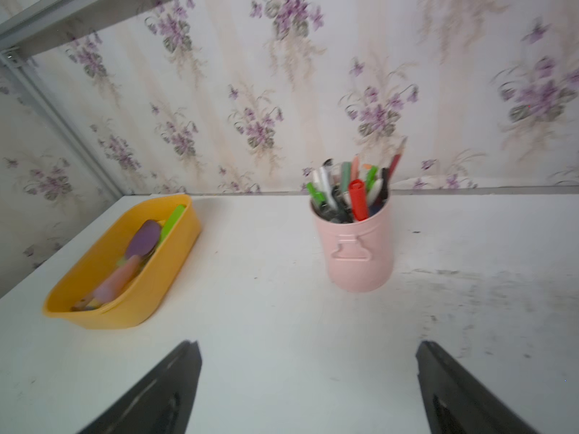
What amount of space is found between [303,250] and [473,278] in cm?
23.0

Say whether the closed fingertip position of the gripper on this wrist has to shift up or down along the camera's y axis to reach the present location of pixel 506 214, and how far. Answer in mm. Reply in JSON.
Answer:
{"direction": "up", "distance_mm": 54}

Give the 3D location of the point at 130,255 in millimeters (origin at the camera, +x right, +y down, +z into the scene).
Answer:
(-300, 68, 474)

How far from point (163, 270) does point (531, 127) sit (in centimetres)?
61.1

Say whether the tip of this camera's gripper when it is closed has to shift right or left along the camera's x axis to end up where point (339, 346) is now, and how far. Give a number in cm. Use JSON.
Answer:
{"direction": "right", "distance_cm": 5.3}

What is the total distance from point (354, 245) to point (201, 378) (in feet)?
0.755

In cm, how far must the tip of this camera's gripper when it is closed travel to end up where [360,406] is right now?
19.1

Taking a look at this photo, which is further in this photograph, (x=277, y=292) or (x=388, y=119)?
(x=388, y=119)

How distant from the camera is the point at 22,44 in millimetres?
571

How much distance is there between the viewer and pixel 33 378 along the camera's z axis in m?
0.353

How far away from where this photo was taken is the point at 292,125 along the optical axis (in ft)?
1.595

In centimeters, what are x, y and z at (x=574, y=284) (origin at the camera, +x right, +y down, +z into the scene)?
(31.7, 7.0, 25.6)

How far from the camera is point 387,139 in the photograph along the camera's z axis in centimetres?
44.2

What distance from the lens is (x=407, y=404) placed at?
0.222m

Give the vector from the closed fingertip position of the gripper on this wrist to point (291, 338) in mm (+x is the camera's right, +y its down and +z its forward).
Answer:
(-2, 87, 201)

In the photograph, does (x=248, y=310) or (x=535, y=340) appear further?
(x=248, y=310)

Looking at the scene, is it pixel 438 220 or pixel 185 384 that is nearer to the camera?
pixel 185 384

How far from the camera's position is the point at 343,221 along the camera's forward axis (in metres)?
0.270

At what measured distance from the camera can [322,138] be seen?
1.577 feet

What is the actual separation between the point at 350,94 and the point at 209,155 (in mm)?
354

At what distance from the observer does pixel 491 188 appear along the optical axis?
1.374 feet

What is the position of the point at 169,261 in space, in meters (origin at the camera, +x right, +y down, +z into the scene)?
(-0.199, 0.069, 0.416)

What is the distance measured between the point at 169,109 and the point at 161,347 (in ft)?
1.500

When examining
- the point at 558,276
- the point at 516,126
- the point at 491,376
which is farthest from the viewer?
the point at 516,126

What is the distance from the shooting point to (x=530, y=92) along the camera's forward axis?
333mm

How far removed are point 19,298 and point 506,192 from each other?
36.36 inches

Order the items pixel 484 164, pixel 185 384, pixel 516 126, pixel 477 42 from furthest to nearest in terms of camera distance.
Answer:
1. pixel 484 164
2. pixel 516 126
3. pixel 477 42
4. pixel 185 384
